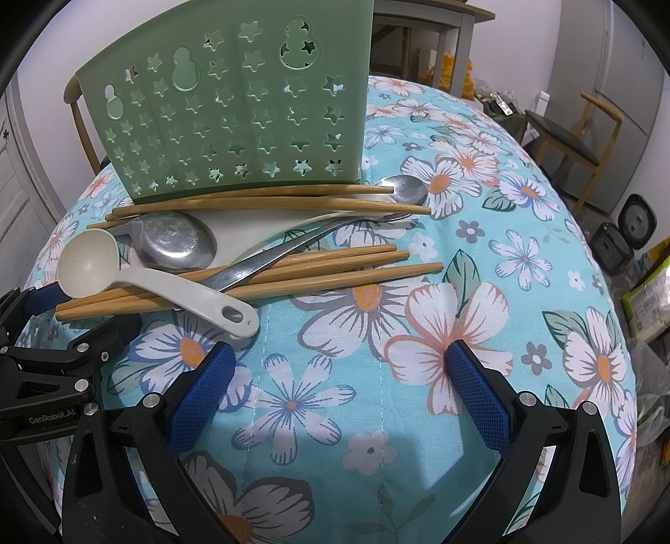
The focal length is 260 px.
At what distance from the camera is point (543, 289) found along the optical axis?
0.382 feet

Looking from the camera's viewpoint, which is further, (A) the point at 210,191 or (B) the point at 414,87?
(B) the point at 414,87

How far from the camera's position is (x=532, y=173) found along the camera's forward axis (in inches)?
7.69

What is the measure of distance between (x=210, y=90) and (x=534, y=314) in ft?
0.68

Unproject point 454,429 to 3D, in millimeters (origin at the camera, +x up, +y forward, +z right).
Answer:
(-61, 81, 44)

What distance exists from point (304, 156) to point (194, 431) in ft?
0.46

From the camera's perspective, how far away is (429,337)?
0.11 meters

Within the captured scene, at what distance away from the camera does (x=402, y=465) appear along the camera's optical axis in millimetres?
73

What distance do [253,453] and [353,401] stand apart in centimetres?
4.4

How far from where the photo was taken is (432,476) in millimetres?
69

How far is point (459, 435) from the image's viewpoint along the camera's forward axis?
7.9 centimetres

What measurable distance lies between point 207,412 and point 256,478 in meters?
0.03

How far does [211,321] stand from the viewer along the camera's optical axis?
9.7 cm

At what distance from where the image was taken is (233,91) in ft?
0.31

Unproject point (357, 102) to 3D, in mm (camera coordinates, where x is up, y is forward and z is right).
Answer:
(85, 105, 7)

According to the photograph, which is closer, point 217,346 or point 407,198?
point 217,346

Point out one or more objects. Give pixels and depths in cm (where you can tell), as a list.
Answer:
- steel spoon (176, 242): 12.7 cm
- cream ladle (138, 275): 9.8 cm
- green perforated utensil holder (235, 112): 10.6 cm
- floral tablecloth (418, 334): 10.9 cm
- desk (418, 25)
